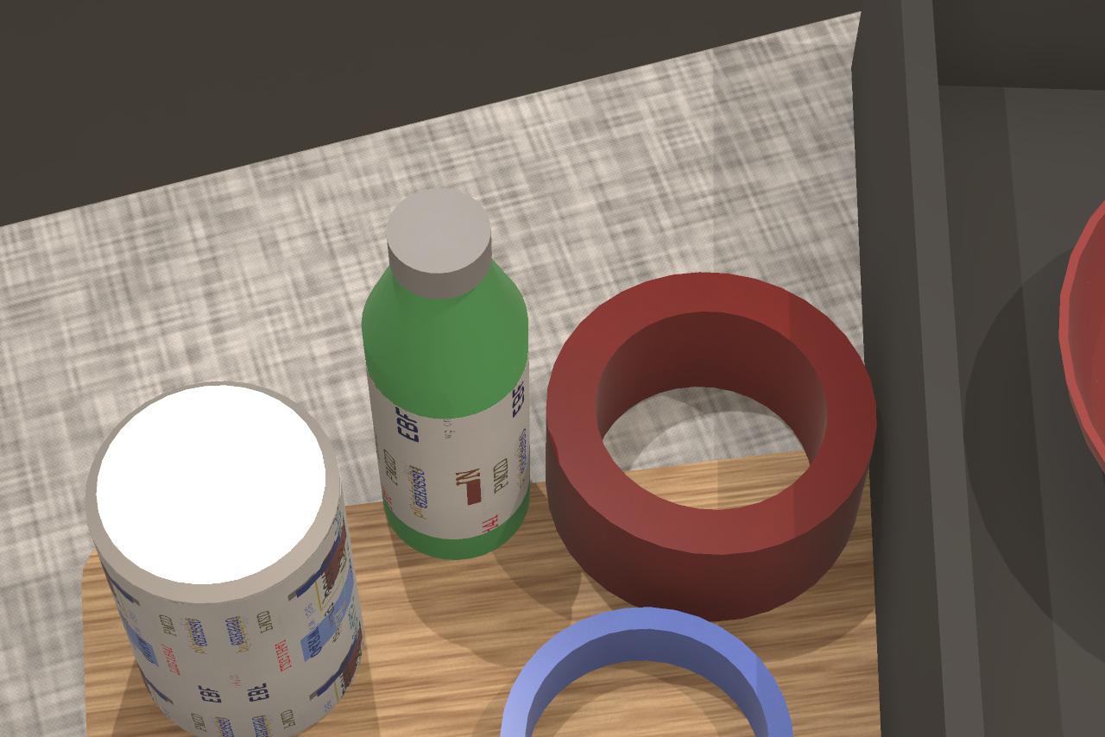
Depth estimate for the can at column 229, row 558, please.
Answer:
0.64 metres
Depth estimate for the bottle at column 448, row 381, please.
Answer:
0.67 metres
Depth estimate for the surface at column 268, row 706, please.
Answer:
0.70 metres
